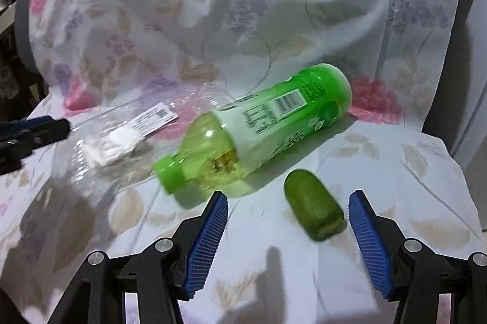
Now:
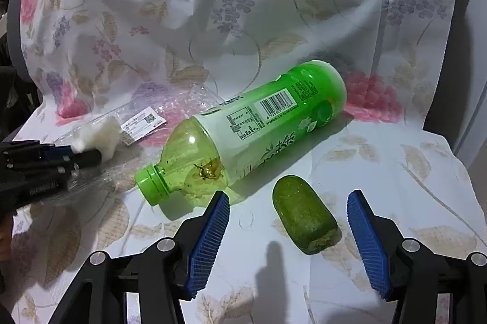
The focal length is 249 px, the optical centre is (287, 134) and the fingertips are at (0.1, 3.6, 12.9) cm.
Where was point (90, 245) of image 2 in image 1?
[103, 233]
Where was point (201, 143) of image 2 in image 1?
[215, 137]
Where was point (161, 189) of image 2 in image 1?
[178, 178]
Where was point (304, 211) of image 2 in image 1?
[314, 201]
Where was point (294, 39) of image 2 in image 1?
[303, 43]
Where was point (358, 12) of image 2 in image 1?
[365, 20]
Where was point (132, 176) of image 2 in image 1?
[147, 167]
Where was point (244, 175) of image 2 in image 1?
[257, 167]
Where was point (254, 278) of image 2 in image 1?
[266, 263]
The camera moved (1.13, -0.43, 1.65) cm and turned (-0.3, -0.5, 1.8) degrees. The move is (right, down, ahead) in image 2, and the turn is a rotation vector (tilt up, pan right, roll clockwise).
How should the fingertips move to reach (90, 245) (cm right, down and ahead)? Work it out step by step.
Match in image 1: (103, 233)
Lens distortion: too large to triangulate
Depth ≈ 14.7 cm
Right of the camera ≈ -17.0 cm
Down from the camera ≈ 9.7 cm
From the fingertips = (right, down, depth) − fingertips = (-17.0, 9.7, 14.7) − (0.1, 3.6, 12.9) = (-17.1, 6.1, 1.8) cm
Between the fingers? no
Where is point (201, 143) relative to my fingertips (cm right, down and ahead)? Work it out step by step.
Match in image 1: (215, 137)
Lens distortion: too large to triangulate
Depth ≈ 17.5 cm
Right of the camera ≈ -6.3 cm
Down from the camera ≈ 0.7 cm
From the fingertips = (right, down, depth) − fingertips = (-6.3, 0.7, 17.5) − (0.1, 3.6, 12.9) = (-6.4, -2.9, 4.6) cm
Between the fingers? no
